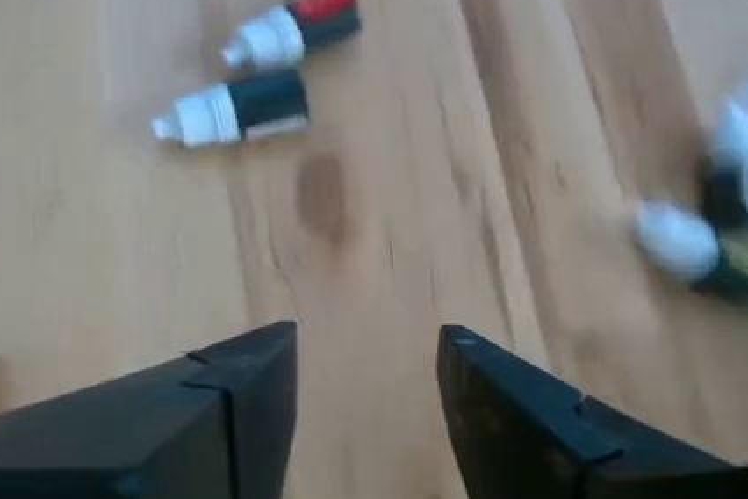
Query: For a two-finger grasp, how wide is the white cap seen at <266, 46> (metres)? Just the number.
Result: 0.016
